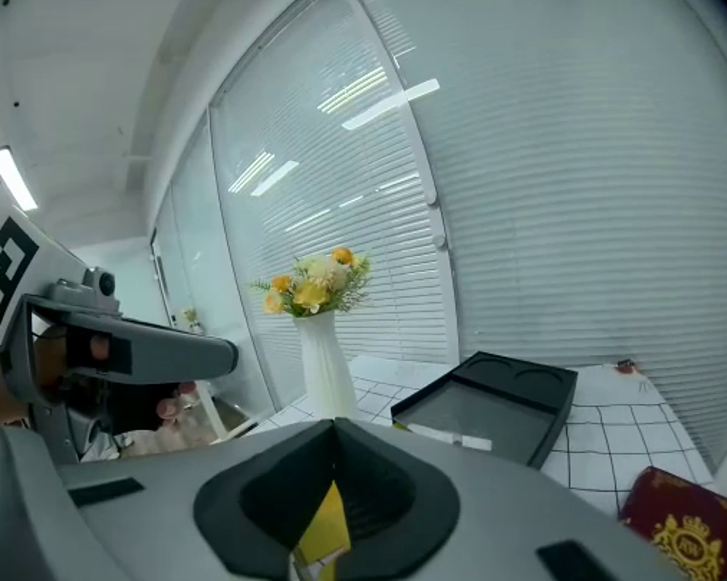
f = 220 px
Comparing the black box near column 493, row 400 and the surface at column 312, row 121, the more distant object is the surface at column 312, row 121.
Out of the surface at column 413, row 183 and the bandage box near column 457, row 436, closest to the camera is the bandage box near column 457, row 436.
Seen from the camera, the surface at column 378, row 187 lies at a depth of sixty-one centimetres.
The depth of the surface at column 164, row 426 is ten centimetres.
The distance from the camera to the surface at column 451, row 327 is fifty-six centimetres.
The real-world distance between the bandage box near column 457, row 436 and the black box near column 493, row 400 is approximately ten centimetres.
